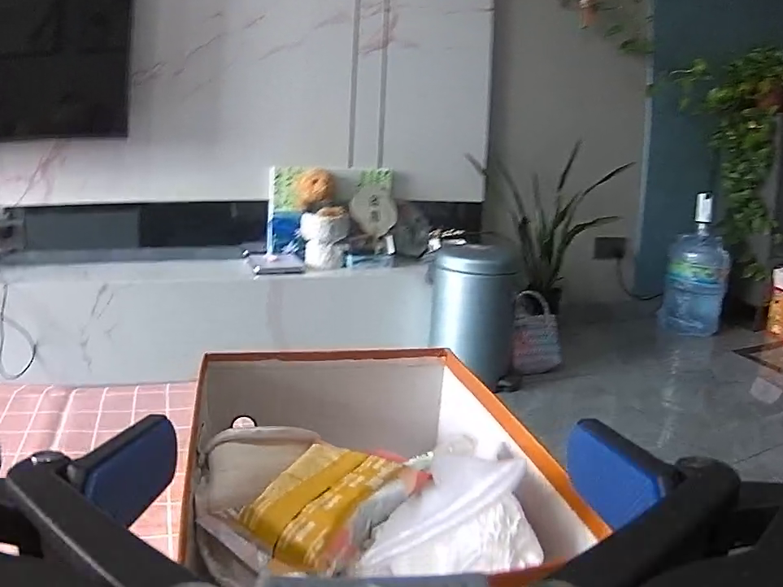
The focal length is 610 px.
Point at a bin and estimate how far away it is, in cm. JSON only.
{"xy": [471, 322], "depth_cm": 167.8}
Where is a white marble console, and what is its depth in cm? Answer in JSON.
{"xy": [101, 322], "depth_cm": 156.2}
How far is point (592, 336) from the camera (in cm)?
223.2
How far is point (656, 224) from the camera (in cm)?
238.2
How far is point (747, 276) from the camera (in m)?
2.366
